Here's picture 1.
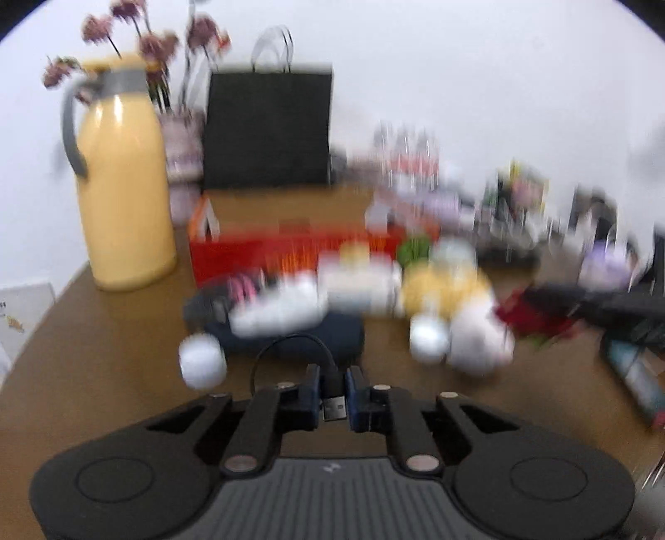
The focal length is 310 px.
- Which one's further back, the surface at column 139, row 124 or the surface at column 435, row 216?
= surface at column 435, row 216
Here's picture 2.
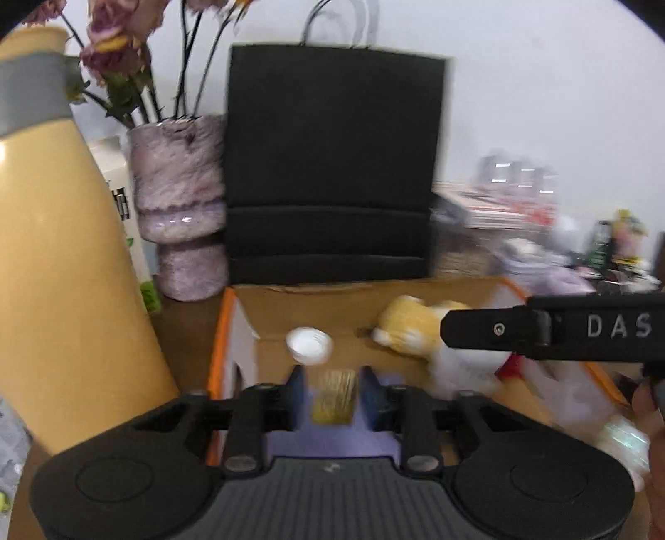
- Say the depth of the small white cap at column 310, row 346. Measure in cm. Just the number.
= 30.6
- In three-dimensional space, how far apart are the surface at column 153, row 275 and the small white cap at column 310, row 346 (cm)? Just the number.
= 25.5
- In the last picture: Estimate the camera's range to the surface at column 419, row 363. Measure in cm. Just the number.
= 30.6
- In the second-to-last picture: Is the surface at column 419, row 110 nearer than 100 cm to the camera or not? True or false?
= true
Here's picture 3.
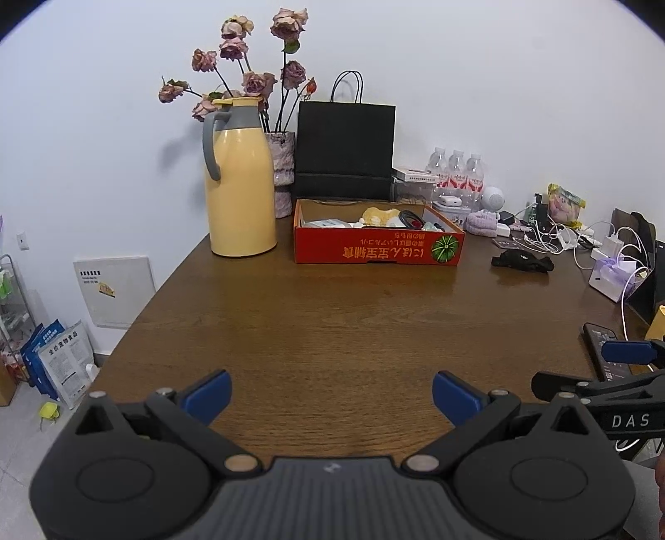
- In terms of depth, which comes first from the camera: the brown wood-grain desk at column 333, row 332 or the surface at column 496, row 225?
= brown wood-grain desk at column 333, row 332
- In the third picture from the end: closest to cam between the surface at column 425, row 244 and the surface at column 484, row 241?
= surface at column 425, row 244
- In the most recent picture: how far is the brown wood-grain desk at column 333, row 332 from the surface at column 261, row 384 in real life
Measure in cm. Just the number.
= 11.9
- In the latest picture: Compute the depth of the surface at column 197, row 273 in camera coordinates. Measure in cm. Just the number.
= 51.7
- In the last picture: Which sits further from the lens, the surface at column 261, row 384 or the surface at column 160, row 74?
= surface at column 160, row 74
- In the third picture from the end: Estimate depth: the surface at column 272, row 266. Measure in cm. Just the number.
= 35.6
